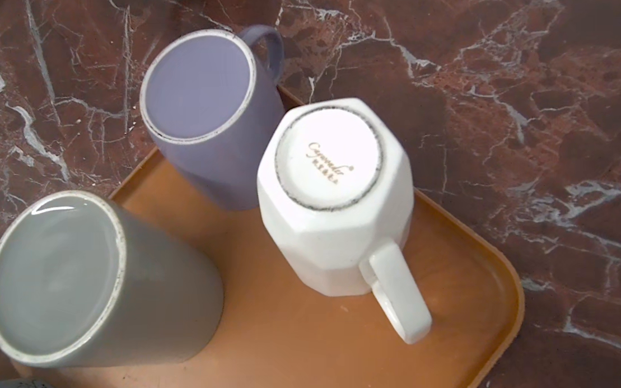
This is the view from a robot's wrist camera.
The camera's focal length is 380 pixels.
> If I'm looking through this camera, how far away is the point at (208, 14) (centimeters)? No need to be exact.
Approximately 36 cm.
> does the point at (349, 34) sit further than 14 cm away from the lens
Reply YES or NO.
YES.
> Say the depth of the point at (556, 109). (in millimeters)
Estimated at 280 mm.
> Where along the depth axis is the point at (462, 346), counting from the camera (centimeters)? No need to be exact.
The point at (462, 346) sits about 23 cm away.
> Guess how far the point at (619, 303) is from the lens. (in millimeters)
Looks like 235 mm.
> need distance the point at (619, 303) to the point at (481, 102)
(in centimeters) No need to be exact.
Looks like 14 cm.
